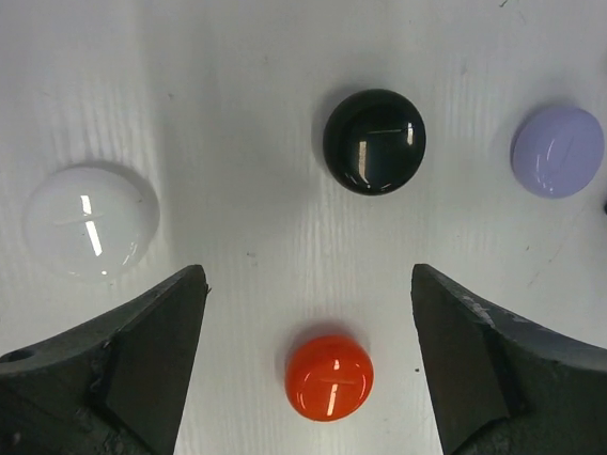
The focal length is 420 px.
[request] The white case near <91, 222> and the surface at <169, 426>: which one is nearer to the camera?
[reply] surface at <169, 426>
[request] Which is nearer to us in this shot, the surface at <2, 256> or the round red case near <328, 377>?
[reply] surface at <2, 256>
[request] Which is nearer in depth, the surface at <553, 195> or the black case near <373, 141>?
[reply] black case near <373, 141>
